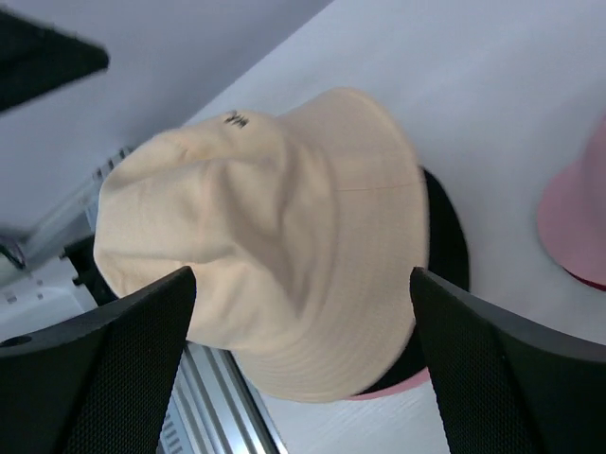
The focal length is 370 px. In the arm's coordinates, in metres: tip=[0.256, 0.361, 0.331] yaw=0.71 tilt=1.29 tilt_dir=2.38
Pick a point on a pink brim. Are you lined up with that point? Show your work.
Pink brim: at (569, 234)
Going straight down, the gripper lands at: (360, 311)
Offset right in the image ≈ 0.186 m
Offset up in the image ≈ 0.096 m
Image right, in the arm's axes = (cos(yaw), sin(yaw)) = (cos(0.71), sin(0.71)) = (0.758, 0.652)
Image up, in the arm's axes = (-sin(yaw), cos(yaw)) = (-0.652, 0.758)
Move = offset right × image right + offset up × image up = 0.186 × (0.758, 0.652) + 0.096 × (-0.652, 0.758) = (0.078, 0.194) m
Goal = tip + move = (0.256, 0.361) + (0.078, 0.194) = (0.334, 0.555) m
Length of the move = √(0.078² + 0.194²) = 0.209 m
Lined up (within 0.02 m)? 0.209 ≥ 0.02, so no
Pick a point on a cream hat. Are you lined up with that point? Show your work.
Cream hat: at (294, 212)
Going straight down, the gripper lands at: (360, 311)
Offset right in the image ≈ -0.030 m
Offset up in the image ≈ 0.059 m
Image right, in the arm's axes = (cos(yaw), sin(yaw)) = (cos(0.71), sin(0.71)) = (0.758, 0.652)
Image up, in the arm's axes = (-sin(yaw), cos(yaw)) = (-0.652, 0.758)
Move = offset right × image right + offset up × image up = -0.030 × (0.758, 0.652) + 0.059 × (-0.652, 0.758) = (-0.061, 0.025) m
Goal = tip + move = (0.256, 0.361) + (-0.061, 0.025) = (0.195, 0.386) m
Length of the move = √((-0.061)² + 0.025²) = 0.066 m
Lined up (within 0.02 m)? 0.066 ≥ 0.02, so no
